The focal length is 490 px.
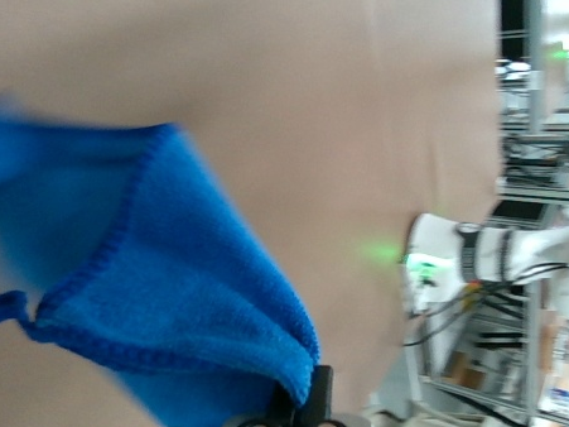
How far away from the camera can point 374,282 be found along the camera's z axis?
0.920 meters

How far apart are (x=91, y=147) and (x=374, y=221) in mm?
661

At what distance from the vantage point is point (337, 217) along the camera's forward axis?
0.800 metres

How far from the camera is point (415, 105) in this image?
0.997m

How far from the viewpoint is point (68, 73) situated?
440 mm

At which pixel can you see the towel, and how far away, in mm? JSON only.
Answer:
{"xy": [143, 260], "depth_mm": 202}

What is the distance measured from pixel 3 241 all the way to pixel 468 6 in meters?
1.205

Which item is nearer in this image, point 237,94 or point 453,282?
point 237,94

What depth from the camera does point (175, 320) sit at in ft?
0.593

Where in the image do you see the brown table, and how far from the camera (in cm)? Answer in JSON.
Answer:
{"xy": [305, 71], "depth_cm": 69.7}

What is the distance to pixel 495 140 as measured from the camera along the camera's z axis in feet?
4.863

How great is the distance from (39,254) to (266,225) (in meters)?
0.381

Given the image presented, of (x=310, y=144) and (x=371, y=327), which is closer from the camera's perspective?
(x=310, y=144)

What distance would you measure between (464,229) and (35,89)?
83.5 centimetres

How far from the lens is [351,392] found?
89.1 centimetres

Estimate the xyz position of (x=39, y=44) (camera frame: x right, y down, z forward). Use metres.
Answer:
(-0.197, -0.136, 0.420)

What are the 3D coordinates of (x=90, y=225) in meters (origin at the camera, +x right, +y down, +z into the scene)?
(-0.100, 0.006, 0.264)

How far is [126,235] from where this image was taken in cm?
21.3
